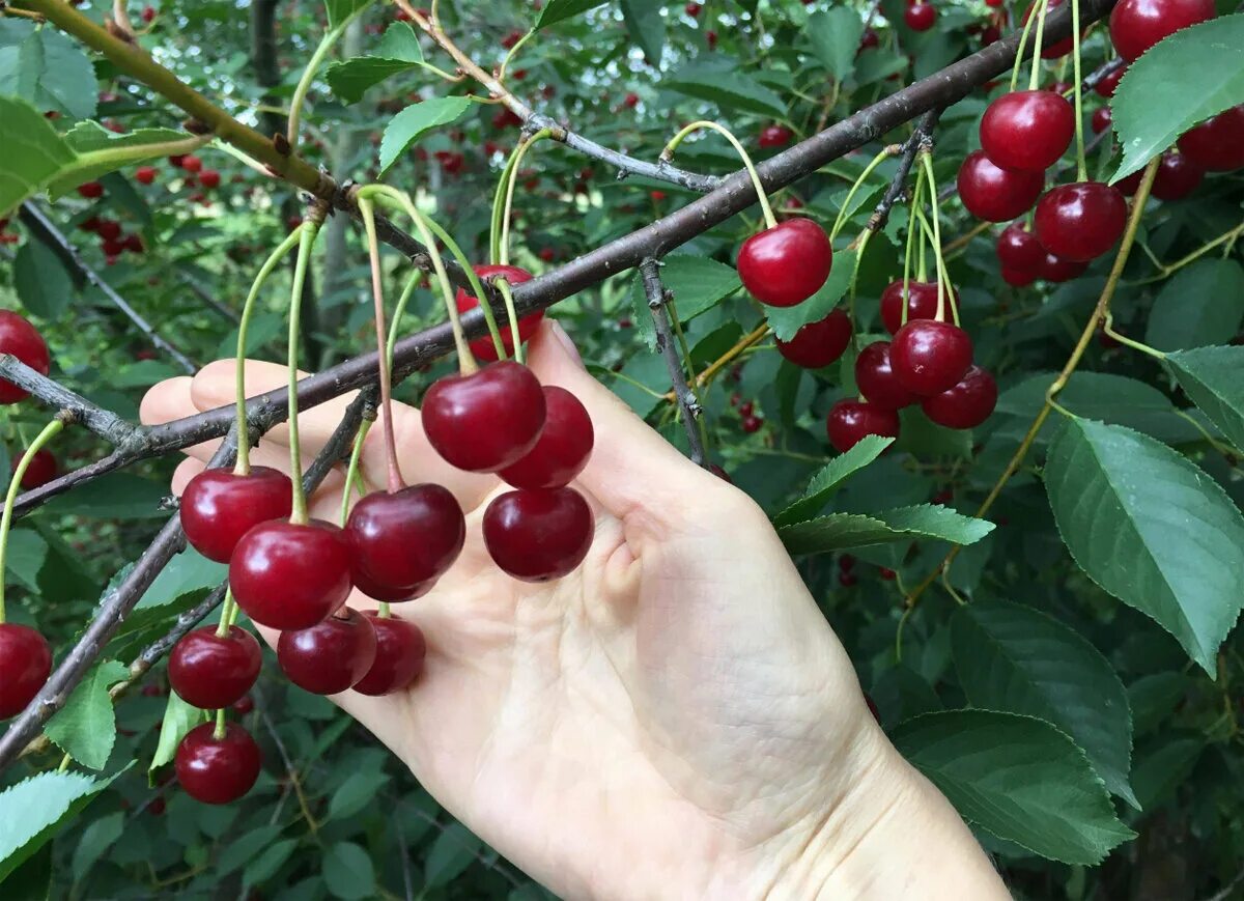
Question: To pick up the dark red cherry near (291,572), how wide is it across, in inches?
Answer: 0.8 inches

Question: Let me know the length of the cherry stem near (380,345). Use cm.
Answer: 5.1 centimeters

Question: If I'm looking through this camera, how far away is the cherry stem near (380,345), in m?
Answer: 0.205 meters

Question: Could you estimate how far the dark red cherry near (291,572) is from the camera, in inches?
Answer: 7.9 inches

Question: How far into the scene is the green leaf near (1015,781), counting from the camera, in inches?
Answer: 10.8 inches

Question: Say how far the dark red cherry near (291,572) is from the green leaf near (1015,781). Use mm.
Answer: 170 millimeters

